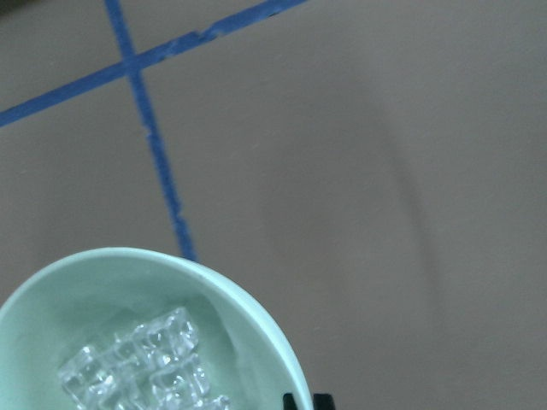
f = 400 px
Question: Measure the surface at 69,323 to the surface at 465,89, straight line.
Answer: 9.7 inches

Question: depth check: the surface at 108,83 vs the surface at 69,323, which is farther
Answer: The surface at 108,83

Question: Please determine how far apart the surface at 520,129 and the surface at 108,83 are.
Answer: 10.2 inches

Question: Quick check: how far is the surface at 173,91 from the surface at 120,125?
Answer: 1.7 inches

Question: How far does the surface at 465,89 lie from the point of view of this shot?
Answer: 9.2 inches

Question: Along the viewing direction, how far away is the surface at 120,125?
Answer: 10.4 inches

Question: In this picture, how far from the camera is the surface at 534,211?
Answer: 9.1 inches

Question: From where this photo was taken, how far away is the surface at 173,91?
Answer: 10.1 inches

